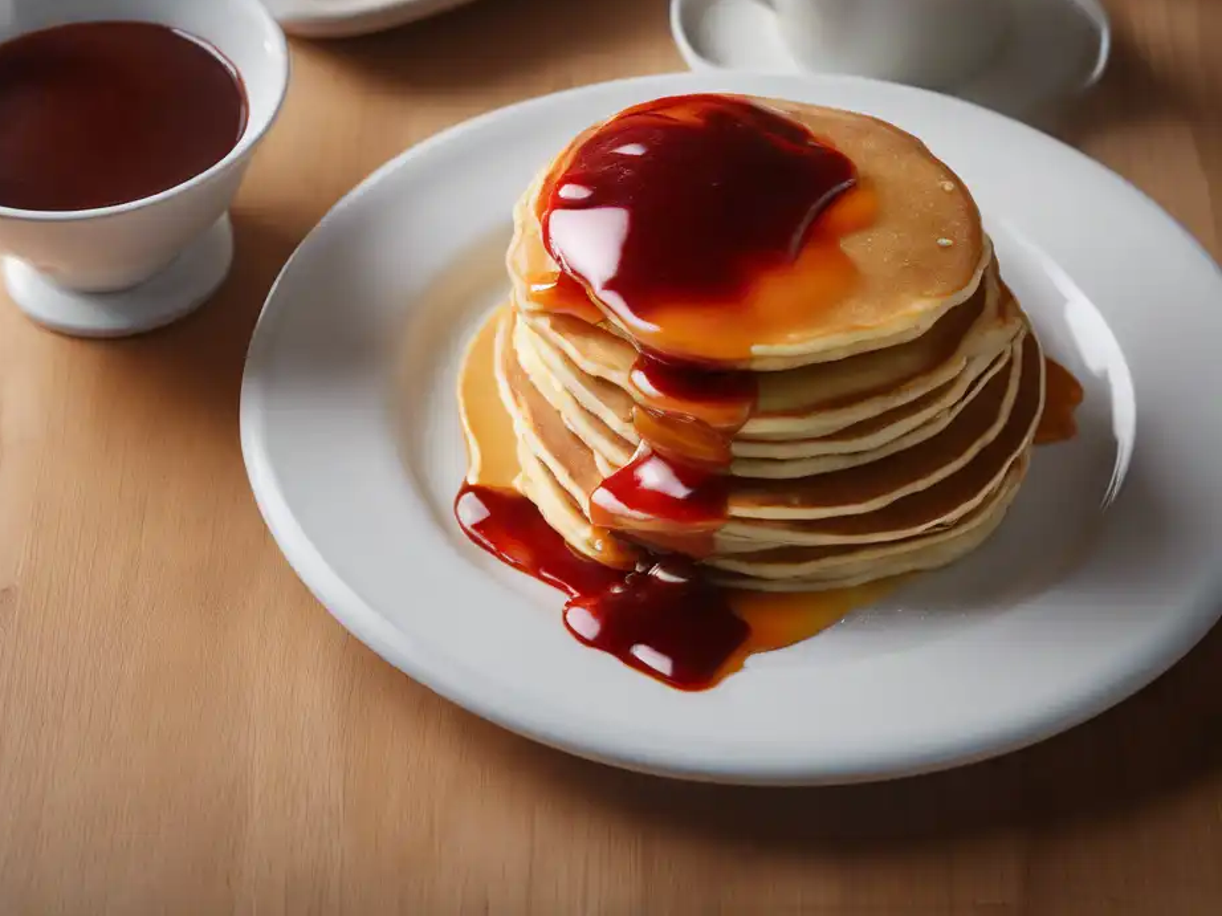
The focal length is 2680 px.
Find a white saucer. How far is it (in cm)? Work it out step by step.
Location: (1005, 82)
Endpoints: (671, 17), (1107, 43)
Apparent size = √((1107 − 671)² + (43 − 17)²) = 437 px
Real size ≈ 14.6 cm
Distance from the camera = focal length × real size / apparent size = 2680 × 14.6 / 437 = 89.5 cm
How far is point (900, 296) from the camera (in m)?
0.70
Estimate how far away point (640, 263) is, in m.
0.71
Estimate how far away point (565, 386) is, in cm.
72.8
